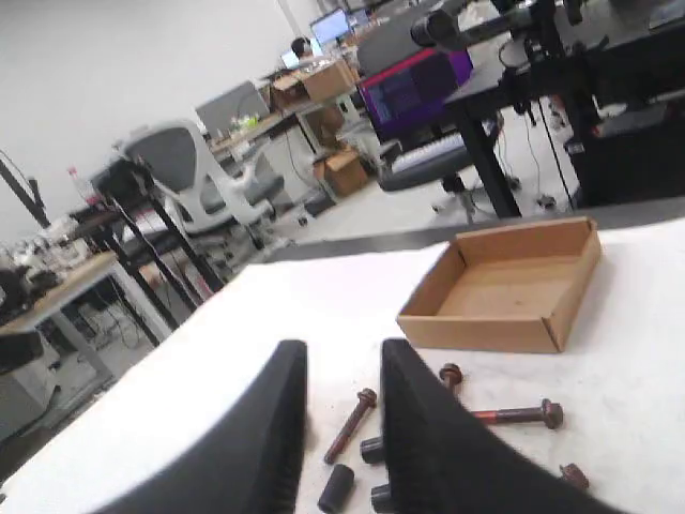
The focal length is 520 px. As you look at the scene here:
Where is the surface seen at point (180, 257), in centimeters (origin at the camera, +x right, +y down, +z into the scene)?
(-81.9, 12.3, 262.6)

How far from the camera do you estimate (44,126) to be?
4490 millimetres

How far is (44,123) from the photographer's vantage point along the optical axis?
4.49 meters

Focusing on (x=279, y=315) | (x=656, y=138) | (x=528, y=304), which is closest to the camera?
(x=528, y=304)

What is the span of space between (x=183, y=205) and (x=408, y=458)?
2.69 m

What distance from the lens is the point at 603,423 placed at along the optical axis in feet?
1.17

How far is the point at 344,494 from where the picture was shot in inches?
15.98

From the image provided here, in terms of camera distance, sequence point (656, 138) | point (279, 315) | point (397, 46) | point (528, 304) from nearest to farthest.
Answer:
point (528, 304), point (279, 315), point (656, 138), point (397, 46)

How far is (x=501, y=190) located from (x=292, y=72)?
2.93 meters

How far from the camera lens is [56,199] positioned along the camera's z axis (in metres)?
4.62

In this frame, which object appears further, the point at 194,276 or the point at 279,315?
the point at 194,276

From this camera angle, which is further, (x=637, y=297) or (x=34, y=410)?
(x=34, y=410)

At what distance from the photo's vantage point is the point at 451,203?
2579 mm

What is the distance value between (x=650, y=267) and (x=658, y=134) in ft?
4.08

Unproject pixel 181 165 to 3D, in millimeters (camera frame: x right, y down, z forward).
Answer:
(-789, -326, 2548)

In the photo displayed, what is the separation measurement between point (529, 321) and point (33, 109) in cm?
498.7

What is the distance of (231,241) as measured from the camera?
11.961 ft

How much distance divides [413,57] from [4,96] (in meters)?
3.77

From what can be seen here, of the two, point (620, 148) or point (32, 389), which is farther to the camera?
point (32, 389)

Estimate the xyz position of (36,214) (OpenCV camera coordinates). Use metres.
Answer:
(-1.194, -0.070, 2.055)

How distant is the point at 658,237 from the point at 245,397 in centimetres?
51.0

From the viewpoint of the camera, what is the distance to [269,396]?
8.9cm

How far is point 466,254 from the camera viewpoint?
619 mm
